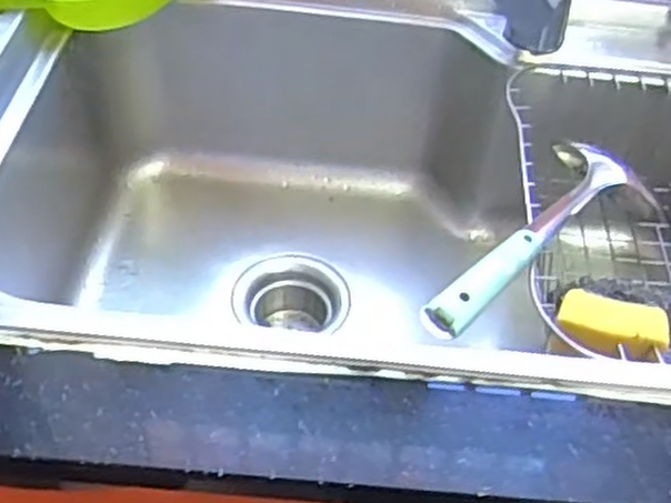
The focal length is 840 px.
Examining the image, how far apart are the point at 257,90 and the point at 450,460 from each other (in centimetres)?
51.9

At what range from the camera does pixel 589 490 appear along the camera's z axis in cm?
44.1

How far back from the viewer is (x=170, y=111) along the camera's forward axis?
0.866 meters

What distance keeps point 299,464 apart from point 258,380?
0.056m

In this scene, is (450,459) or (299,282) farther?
(299,282)

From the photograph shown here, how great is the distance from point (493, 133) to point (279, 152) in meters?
0.233

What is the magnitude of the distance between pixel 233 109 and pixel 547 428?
52.7cm

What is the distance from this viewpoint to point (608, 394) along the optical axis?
0.481 metres

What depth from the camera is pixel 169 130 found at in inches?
34.44

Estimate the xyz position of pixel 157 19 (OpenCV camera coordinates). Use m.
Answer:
(-0.169, -0.221, 0.809)

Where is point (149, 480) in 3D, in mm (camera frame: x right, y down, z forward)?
(-97, 120, 446)

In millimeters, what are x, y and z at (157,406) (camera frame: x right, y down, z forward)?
(-96, 85, 462)

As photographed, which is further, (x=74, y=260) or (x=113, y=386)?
(x=74, y=260)

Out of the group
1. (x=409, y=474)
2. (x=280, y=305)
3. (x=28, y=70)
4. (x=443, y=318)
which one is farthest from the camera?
(x=280, y=305)

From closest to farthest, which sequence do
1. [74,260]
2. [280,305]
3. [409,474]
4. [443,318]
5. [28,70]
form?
[409,474] < [443,318] < [28,70] < [74,260] < [280,305]

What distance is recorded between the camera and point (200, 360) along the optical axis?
0.479 meters

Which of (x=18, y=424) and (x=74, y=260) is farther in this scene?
(x=74, y=260)

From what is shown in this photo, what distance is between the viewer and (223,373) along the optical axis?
47.7 centimetres

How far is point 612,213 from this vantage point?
2.526ft

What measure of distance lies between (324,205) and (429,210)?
0.371 ft

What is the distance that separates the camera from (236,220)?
3.001ft

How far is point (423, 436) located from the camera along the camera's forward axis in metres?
0.461

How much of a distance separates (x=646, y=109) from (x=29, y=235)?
1.798 ft
